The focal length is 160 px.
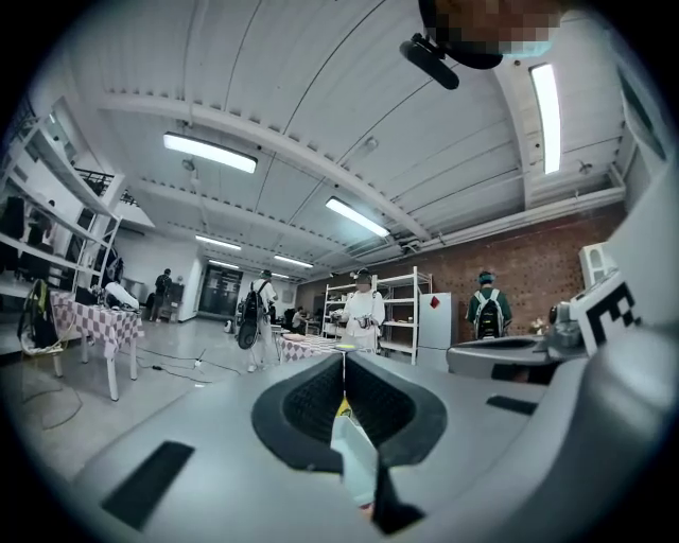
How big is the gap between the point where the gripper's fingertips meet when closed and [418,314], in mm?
2750

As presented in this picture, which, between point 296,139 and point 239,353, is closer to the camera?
point 296,139

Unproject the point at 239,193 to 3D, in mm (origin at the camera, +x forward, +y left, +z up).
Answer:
(2383, 1822, 1378)

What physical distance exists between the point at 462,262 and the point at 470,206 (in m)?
0.980

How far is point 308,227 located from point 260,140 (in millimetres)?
2198

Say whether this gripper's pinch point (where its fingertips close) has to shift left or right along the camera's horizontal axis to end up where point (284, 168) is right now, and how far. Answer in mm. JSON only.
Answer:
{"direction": "left", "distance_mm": 792}

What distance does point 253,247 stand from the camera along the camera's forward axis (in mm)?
4423

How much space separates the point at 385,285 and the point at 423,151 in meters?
2.642

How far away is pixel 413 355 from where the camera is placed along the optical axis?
7.361ft

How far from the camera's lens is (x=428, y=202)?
2269 millimetres

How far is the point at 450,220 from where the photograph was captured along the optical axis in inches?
100.48

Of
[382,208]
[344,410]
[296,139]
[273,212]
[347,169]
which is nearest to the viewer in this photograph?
[344,410]

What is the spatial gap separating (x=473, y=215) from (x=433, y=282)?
145.6cm

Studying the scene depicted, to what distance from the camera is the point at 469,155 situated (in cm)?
133.5

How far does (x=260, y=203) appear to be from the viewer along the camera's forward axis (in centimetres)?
265.5

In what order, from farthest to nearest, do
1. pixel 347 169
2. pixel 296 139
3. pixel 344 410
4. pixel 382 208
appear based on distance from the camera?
pixel 382 208, pixel 347 169, pixel 296 139, pixel 344 410

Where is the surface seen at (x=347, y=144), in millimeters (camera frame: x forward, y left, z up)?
(1538, -63, 1441)

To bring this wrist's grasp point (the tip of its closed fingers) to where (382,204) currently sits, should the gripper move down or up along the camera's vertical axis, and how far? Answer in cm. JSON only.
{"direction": "up", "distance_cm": 105.4}

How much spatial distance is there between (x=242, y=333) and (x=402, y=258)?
137.92 inches

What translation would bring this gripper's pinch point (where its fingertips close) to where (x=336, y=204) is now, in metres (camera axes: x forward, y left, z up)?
(1.936, 0.076, 0.953)

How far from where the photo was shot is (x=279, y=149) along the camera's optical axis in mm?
1423

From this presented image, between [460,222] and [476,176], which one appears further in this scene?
[460,222]

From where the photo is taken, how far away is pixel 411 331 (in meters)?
2.960

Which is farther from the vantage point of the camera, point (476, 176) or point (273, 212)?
point (273, 212)

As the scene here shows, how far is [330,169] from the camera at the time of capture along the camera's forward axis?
1.750m

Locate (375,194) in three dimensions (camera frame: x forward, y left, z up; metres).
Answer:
(2.179, -0.485, 1.121)

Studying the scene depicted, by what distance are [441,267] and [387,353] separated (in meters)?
2.200
